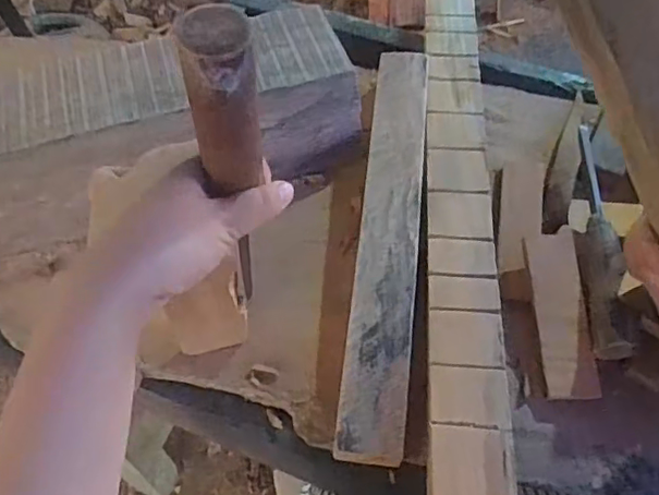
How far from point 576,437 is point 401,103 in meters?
0.342

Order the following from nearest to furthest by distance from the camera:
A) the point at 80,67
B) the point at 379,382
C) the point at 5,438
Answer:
1. the point at 5,438
2. the point at 379,382
3. the point at 80,67

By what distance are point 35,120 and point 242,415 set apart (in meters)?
0.309

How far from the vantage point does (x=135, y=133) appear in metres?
0.532

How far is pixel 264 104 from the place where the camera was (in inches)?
22.25

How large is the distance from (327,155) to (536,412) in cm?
29.8

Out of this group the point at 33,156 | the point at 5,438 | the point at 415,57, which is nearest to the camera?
the point at 5,438

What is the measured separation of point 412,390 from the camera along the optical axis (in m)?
0.469

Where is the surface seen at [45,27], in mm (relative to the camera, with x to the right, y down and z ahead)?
(-841, -649, 1824)

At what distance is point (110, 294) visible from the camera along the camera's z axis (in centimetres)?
28.9

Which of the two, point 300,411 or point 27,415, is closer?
point 27,415

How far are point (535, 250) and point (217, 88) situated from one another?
1.171 ft

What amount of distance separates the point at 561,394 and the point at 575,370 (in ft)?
0.074

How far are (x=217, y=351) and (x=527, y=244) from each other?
0.281m

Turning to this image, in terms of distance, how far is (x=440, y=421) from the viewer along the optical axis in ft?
1.444

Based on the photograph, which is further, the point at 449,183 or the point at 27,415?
the point at 449,183

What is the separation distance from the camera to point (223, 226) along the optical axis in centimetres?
32.4

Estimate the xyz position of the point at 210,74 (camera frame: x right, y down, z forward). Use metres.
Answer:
(-0.050, -0.073, 0.262)

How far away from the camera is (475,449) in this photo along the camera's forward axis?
42.7 cm

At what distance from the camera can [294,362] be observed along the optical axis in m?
0.504

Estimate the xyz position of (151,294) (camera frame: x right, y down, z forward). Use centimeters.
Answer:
(-8.7, 2.3, 30.3)

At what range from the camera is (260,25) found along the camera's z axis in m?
0.619

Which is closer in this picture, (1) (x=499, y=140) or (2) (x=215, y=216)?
(2) (x=215, y=216)
